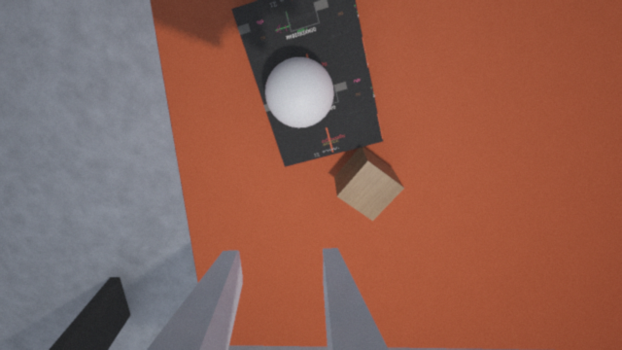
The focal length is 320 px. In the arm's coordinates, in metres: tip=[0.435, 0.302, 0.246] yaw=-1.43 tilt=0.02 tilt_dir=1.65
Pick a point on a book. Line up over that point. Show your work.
Book: at (327, 45)
Going straight down, the gripper lands at: (301, 121)
Offset right in the image ~ 0.025 m
Offset up in the image ~ 0.065 m
Image right, in the arm's axes = (cos(yaw), sin(yaw)) = (cos(-1.43), sin(-1.43)) = (0.140, -0.990)
Image up, in the arm's axes = (-sin(yaw), cos(yaw)) = (0.990, 0.140)
Move = offset right * image right + offset up * image up = 0.025 * (0.140, -0.990) + 0.065 * (0.990, 0.140) = (0.068, -0.016) m
Target = tip + move = (0.435, 0.302) + (0.068, -0.016) = (0.503, 0.286) m
Distance to move = sqrt(0.068**2 + (-0.016)**2) = 0.070 m
Lined up before the move (within 0.02 m)? 0.070 >= 0.02, so no
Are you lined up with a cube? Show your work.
Cube: at (367, 184)
Going straight down, the gripper lands at: (301, 121)
Offset right in the image ~ 0.069 m
Offset up in the image ~ -0.074 m
Image right, in the arm's axes = (cos(yaw), sin(yaw)) = (cos(-1.43), sin(-1.43)) = (0.140, -0.990)
Image up, in the arm's axes = (-sin(yaw), cos(yaw)) = (0.990, 0.140)
Move = offset right * image right + offset up * image up = 0.069 * (0.140, -0.990) + (-0.074) * (0.990, 0.140) = (-0.064, -0.079) m
Target = tip + move = (0.435, 0.302) + (-0.064, -0.079) = (0.371, 0.223) m
Distance to move = sqrt((-0.064)**2 + (-0.079)**2) = 0.102 m
Lined up (within 0.02 m)? 0.102 >= 0.02, so no
